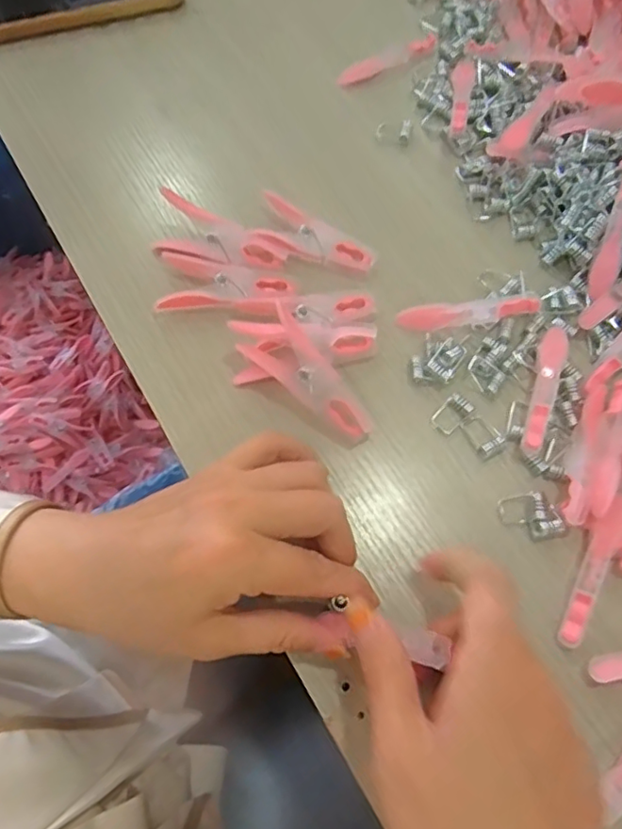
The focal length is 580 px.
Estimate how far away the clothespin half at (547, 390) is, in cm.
30.9
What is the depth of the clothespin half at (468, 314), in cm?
32.6
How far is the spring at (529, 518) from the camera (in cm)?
29.0
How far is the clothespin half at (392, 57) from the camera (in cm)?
41.1
